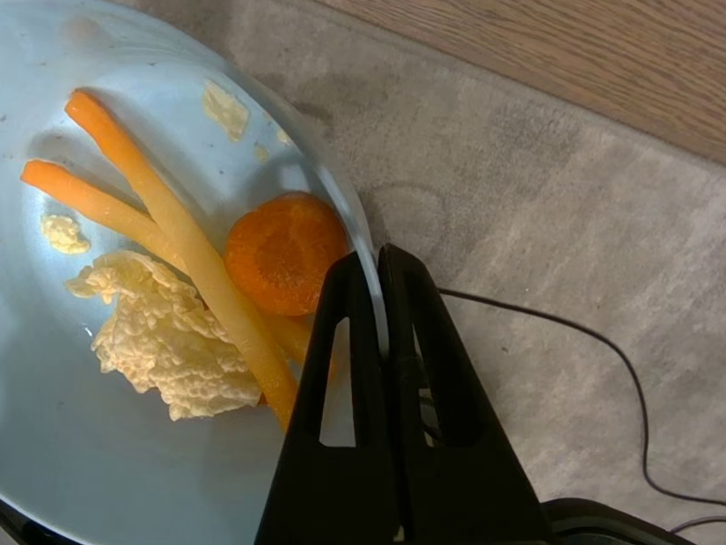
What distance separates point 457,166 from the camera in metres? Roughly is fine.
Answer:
Roughly 0.63 m.
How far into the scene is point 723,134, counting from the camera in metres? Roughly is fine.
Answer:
Roughly 0.63 m.
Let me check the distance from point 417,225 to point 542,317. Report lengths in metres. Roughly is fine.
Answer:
Roughly 0.23 m.
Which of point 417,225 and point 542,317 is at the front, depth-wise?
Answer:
Point 417,225.
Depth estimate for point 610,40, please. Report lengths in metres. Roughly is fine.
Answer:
Roughly 0.57 m.
